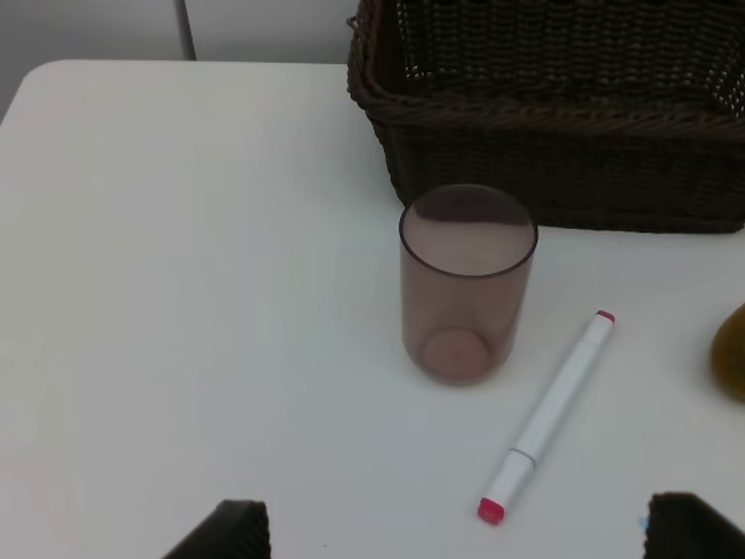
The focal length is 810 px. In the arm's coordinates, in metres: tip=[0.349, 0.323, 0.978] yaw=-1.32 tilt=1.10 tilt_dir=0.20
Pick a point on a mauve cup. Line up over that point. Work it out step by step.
Mauve cup: at (467, 281)
Where the gripper would land: below the image
Offset right in the image ≈ 0.032 m
Offset up in the image ≈ 0.213 m
Image right, in the arm's axes = (cos(yaw), sin(yaw)) = (cos(-1.32), sin(-1.32)) = (0.248, -0.969)
Image up, in the arm's axes = (-sin(yaw), cos(yaw)) = (0.969, 0.248)
Move = offset right × image right + offset up × image up = 0.032 × (0.248, -0.969) + 0.213 × (0.969, 0.248) = (0.214, 0.022) m
Goal = tip + move = (0.349, 0.323) + (0.214, 0.022) = (0.563, 0.345) m
Distance to move = √(0.214² + 0.022²) = 0.215 m
Already lined up (within 0.02 m)? 0.215 ≥ 0.02, so no
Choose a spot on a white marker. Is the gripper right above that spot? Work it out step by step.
White marker: at (551, 413)
Where the gripper would land: below the image
Offset right in the image ≈ 0.089 m
Offset up in the image ≈ 0.196 m
Image right, in the arm's axes = (cos(yaw), sin(yaw)) = (cos(-1.32), sin(-1.32)) = (0.248, -0.969)
Image up, in the arm's axes = (-sin(yaw), cos(yaw)) = (0.969, 0.248)
Move = offset right × image right + offset up × image up = 0.089 × (0.248, -0.969) + 0.196 × (0.969, 0.248) = (0.212, -0.038) m
Goal = tip + move = (0.349, 0.323) + (0.212, -0.038) = (0.561, 0.285) m
Distance to move = √(0.212² + (-0.038)²) = 0.215 m
Lined up (within 0.02 m)? 0.215 ≥ 0.02, so no
